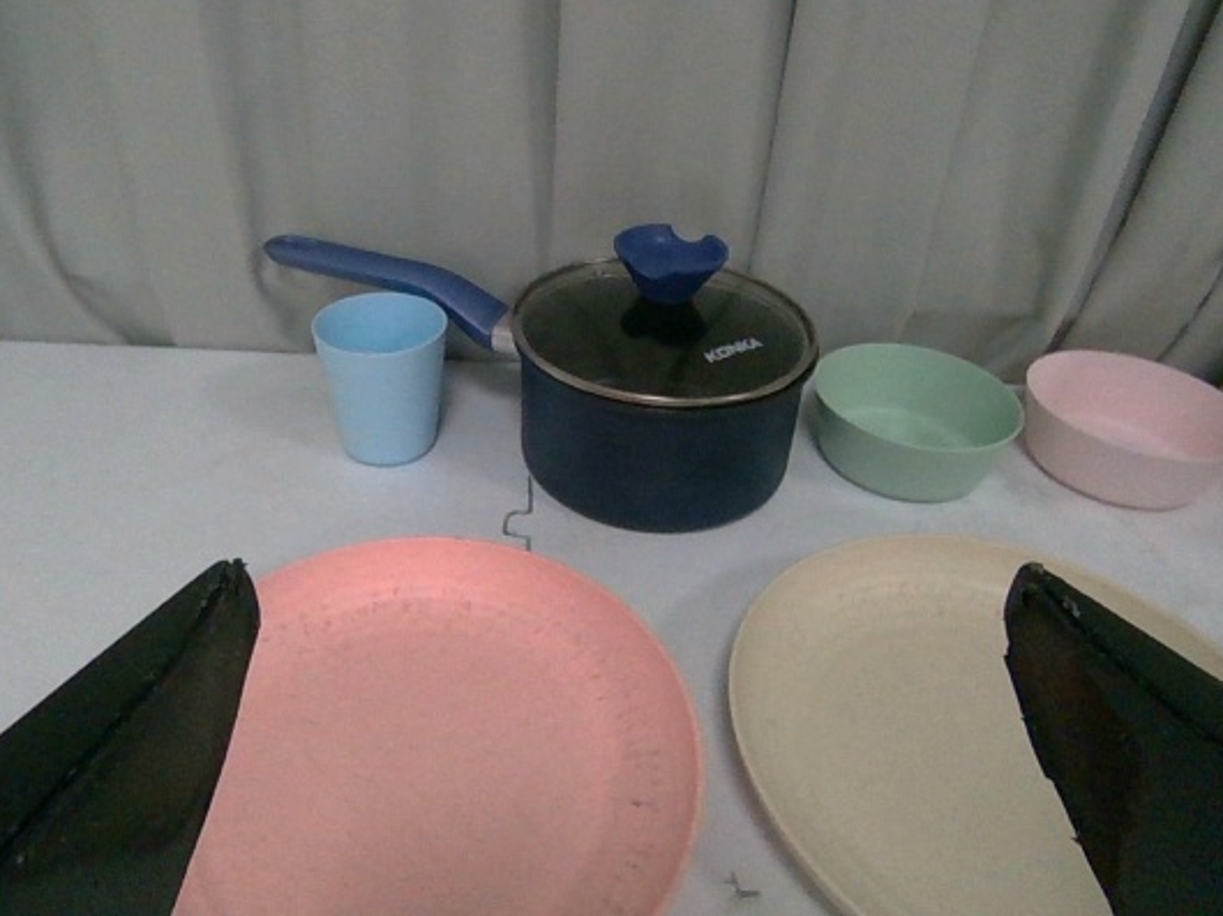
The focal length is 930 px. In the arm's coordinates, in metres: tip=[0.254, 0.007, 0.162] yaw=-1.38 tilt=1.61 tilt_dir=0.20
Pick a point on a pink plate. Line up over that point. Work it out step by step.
Pink plate: at (448, 734)
Where the gripper would land: below the image
Gap right in the image ~ -0.034 m
Gap up in the image ~ 0.191 m
Image right, in the arm's axes = (cos(yaw), sin(yaw)) = (cos(-1.38), sin(-1.38)) = (0.190, -0.982)
Image up, in the arm's axes = (-sin(yaw), cos(yaw)) = (0.982, 0.190)
Move = gap right * image right + gap up * image up = -0.034 * (0.190, -0.982) + 0.191 * (0.982, 0.190) = (0.181, 0.070) m
Goal = tip + move = (0.254, 0.007) + (0.181, 0.070) = (0.435, 0.077) m
Distance to move = sqrt(0.181**2 + 0.070**2) = 0.194 m
Lined up already (within 0.02 m)? 0.194 >= 0.02, so no
